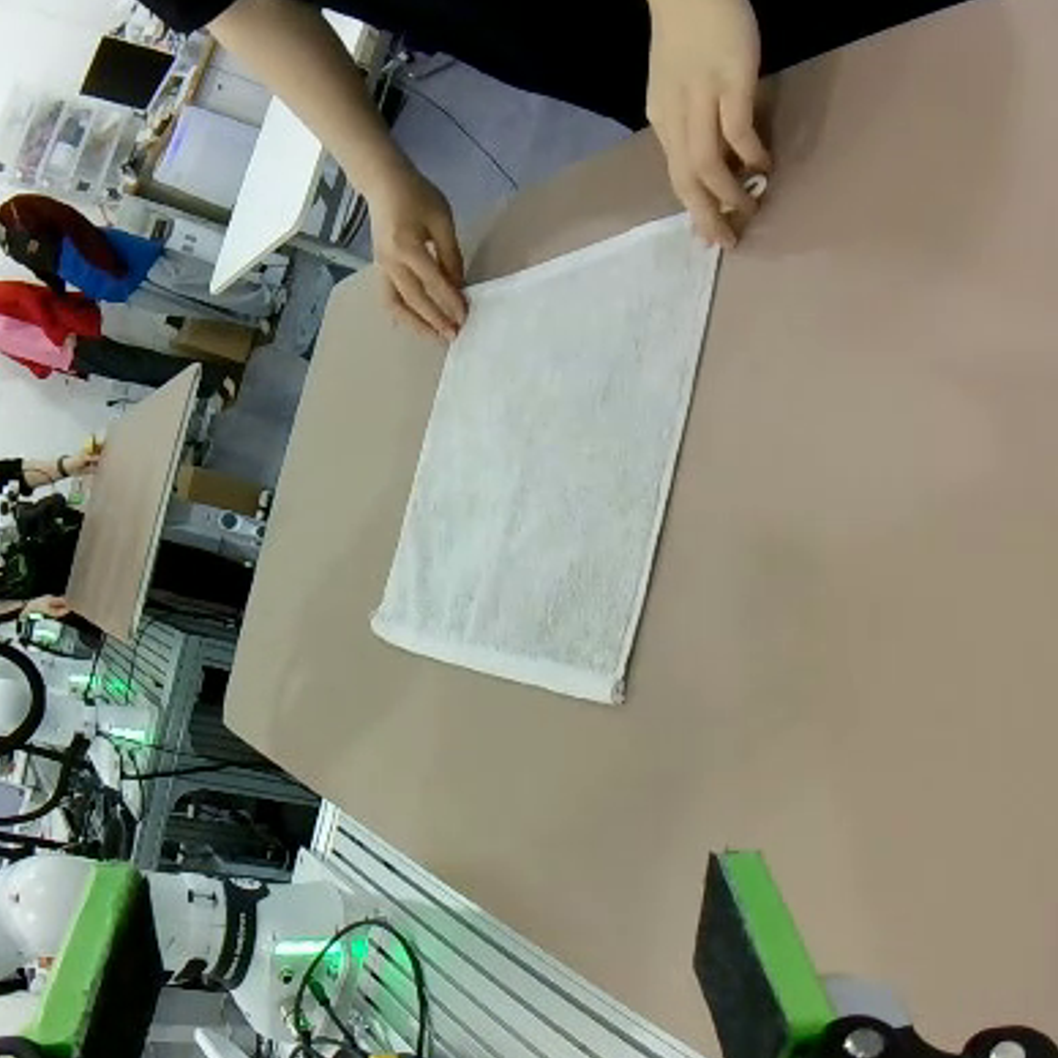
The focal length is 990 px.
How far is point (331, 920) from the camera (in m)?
1.083
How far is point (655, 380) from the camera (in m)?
0.623
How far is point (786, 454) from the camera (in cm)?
50.6
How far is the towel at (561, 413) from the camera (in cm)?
74.8
